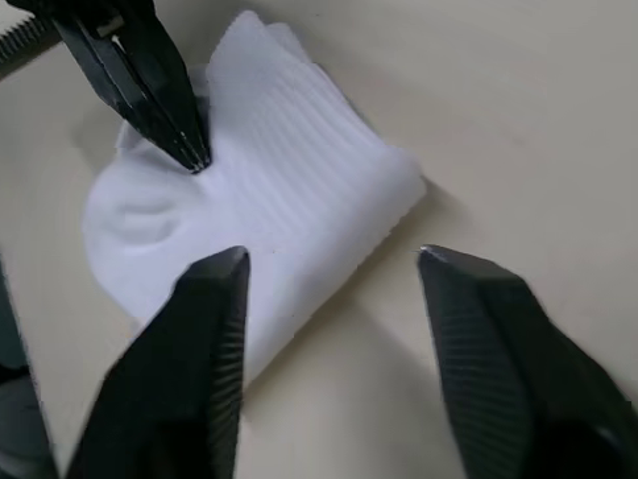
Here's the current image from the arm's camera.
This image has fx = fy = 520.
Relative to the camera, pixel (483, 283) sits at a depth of eight centimetres.
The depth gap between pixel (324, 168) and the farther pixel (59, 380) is three centimetres.
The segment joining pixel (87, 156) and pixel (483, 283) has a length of nineteen centimetres.
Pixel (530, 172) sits fourteen centimetres from the camera.
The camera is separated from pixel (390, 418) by twelve centimetres.
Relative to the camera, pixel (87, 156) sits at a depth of twenty-one centimetres.
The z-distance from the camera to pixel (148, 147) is eighteen centimetres.
